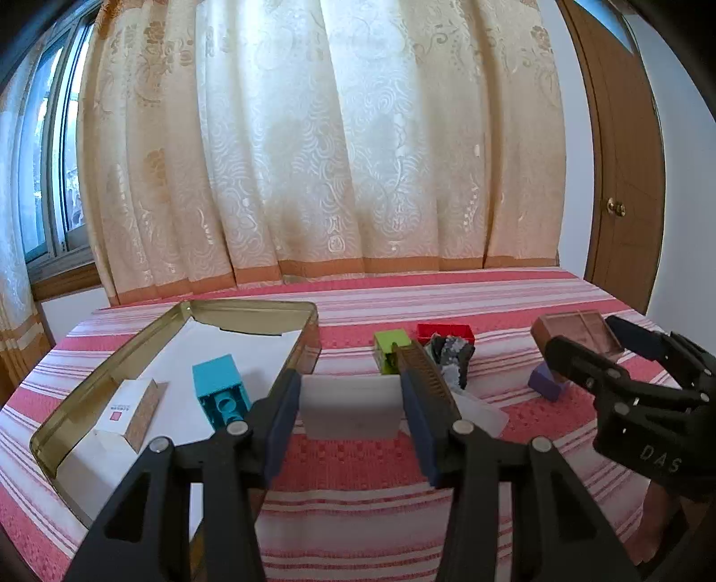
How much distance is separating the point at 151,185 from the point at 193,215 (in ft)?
0.37

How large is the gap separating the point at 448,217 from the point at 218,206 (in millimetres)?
427

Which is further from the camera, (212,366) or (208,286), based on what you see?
(208,286)

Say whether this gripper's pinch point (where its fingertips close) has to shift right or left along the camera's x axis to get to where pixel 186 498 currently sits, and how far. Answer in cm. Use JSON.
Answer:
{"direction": "left", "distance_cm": 5.0}

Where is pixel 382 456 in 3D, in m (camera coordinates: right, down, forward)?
(0.023, 0.108, 0.175)

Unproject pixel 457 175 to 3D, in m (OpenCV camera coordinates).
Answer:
(0.204, -0.252, 0.452)

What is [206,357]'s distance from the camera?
280 millimetres

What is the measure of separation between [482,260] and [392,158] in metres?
0.29

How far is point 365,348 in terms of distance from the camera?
0.997ft

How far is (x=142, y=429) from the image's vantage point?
167mm

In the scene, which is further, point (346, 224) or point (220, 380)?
point (346, 224)

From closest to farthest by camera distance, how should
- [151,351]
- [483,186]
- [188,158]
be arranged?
[151,351]
[188,158]
[483,186]

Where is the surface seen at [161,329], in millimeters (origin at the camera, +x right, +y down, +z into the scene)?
(-234, 29, 280)

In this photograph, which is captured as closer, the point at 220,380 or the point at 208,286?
the point at 220,380

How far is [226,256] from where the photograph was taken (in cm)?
46.2

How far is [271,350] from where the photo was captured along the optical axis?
0.965 feet

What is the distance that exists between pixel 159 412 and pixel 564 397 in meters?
0.39

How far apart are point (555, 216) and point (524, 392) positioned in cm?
51.9

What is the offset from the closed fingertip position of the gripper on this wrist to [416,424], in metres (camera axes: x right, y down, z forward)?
(0.024, 0.008, -0.040)

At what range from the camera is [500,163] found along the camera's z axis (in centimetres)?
42.5

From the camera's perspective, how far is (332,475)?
161 millimetres

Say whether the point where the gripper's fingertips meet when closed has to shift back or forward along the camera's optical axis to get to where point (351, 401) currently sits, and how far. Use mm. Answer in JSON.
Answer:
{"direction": "back", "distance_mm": 20}

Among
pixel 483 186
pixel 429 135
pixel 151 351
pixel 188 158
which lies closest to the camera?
pixel 151 351

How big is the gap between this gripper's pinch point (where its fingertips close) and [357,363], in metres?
0.15

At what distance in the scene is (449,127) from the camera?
1.340 ft

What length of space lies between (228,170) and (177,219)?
5.30 inches

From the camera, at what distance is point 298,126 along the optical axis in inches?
14.72
